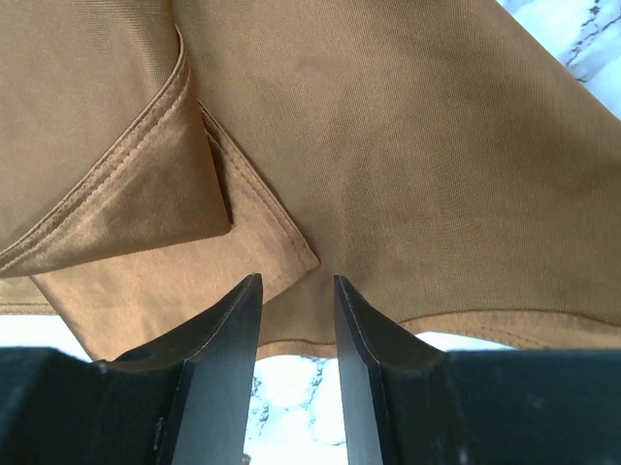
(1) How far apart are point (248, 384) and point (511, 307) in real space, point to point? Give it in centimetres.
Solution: Roughly 12.6 cm
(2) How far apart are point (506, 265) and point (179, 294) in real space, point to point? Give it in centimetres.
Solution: Roughly 15.4 cm
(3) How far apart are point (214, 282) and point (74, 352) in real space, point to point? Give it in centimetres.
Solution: Roughly 9.6 cm
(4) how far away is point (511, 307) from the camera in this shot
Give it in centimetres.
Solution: Roughly 17.5 cm
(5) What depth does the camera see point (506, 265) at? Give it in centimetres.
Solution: Roughly 16.8 cm
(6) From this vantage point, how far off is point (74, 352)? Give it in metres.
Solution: Roughly 0.206 m
